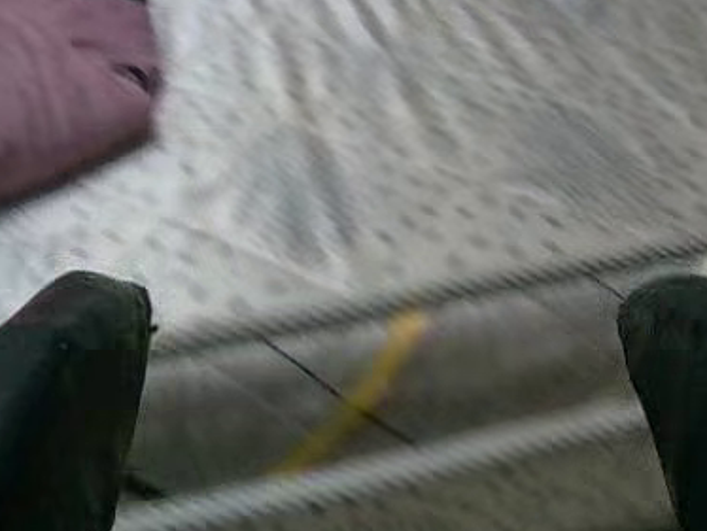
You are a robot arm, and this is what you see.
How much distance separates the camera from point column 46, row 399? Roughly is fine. Estimated at 7 cm.
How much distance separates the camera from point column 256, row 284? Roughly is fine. Estimated at 32 cm.
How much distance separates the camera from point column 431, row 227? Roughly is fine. Estimated at 36 cm.
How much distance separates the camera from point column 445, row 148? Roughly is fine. Estimated at 40 cm.
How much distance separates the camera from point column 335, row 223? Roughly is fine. Estimated at 35 cm.
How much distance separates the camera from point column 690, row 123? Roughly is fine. Estimated at 43 cm.
